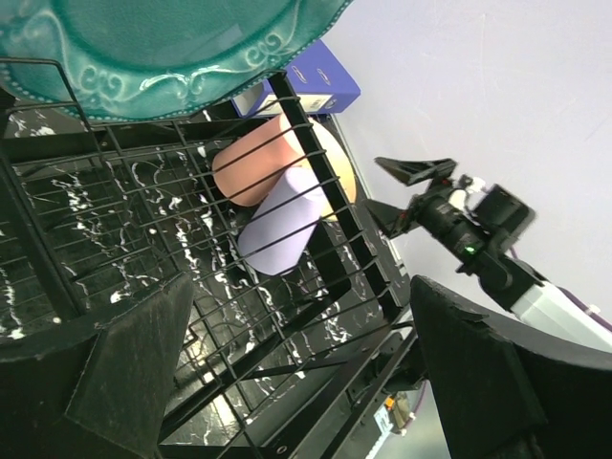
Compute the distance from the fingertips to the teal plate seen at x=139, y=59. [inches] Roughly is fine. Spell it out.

seven inches

